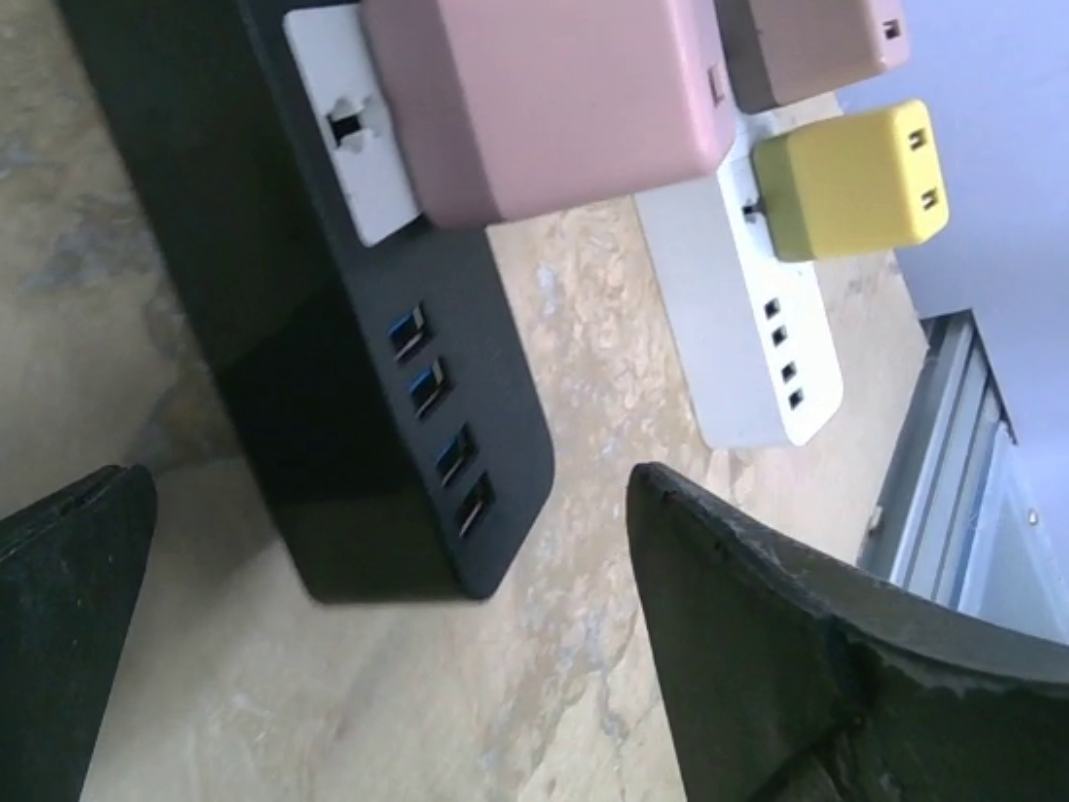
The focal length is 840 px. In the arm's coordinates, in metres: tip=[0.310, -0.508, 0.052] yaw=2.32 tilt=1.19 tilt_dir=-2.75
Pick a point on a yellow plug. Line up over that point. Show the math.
Yellow plug: at (849, 174)
Where the gripper would land: (385, 484)
Offset right in the image ≈ 0.150 m
Offset up in the image ≈ 0.094 m
Image right, in the arm's axes = (cos(yaw), sin(yaw)) = (cos(2.32), sin(2.32)) = (-0.681, 0.732)
Image up, in the arm's axes = (-sin(yaw), cos(yaw)) = (-0.732, -0.681)
Move = offset right × image right + offset up × image up = 0.150 × (-0.681, 0.732) + 0.094 × (-0.732, -0.681) = (-0.171, 0.046) m
Goal = tip + move = (0.310, -0.508) + (-0.171, 0.046) = (0.139, -0.462) m
Length of the move = √((-0.171)² + 0.046²) = 0.177 m
Lined up before moving (within 0.02 m)? 0.177 ≥ 0.02, so no
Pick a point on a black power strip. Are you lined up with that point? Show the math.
Black power strip: at (357, 335)
Where the gripper would land: (385, 484)
Offset right in the image ≈ -0.018 m
Offset up in the image ≈ 0.021 m
Image right, in the arm's axes = (cos(yaw), sin(yaw)) = (cos(2.32), sin(2.32)) = (-0.681, 0.732)
Image up, in the arm's axes = (-sin(yaw), cos(yaw)) = (-0.732, -0.681)
Move = offset right × image right + offset up × image up = -0.018 × (-0.681, 0.732) + 0.021 × (-0.732, -0.681) = (-0.003, -0.027) m
Goal = tip + move = (0.310, -0.508) + (-0.003, -0.027) = (0.307, -0.535) m
Length of the move = √((-0.003)² + (-0.027)²) = 0.027 m
Lined up (within 0.02 m)? 0.027 ≥ 0.02, so no
